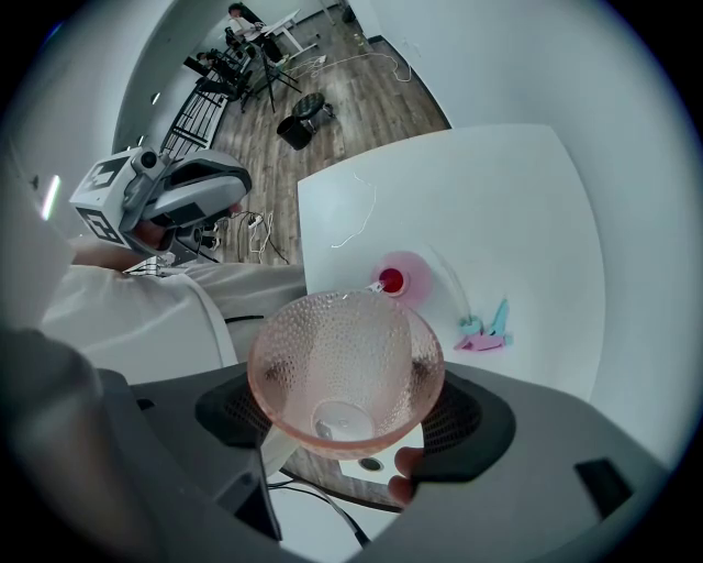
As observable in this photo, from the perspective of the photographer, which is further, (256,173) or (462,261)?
(256,173)

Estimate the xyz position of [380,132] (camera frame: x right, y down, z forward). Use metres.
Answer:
(0.275, -1.193, 1.093)

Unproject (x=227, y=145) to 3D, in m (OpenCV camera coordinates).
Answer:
(-2.094, -2.344, 2.094)

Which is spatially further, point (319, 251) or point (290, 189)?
point (290, 189)

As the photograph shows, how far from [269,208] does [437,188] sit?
1.68m

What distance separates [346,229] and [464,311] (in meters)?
0.25

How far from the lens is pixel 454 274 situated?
238mm

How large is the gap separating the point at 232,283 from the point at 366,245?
11.67 inches

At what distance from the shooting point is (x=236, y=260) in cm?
173.2

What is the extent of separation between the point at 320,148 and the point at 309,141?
0.691ft

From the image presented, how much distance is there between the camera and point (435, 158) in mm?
244

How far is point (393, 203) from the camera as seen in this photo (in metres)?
0.28

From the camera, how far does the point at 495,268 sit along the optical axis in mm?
211

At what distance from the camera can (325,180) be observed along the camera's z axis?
33.3cm

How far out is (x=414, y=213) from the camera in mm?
263

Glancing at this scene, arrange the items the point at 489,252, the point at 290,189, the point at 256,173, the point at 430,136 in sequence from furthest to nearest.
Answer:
the point at 256,173, the point at 290,189, the point at 430,136, the point at 489,252

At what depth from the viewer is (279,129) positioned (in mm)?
1232

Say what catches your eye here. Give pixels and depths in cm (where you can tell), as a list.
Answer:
- pink dimpled glass cup [345, 370]
- low pink container [401, 275]
- white table [495, 209]: 20.8 cm
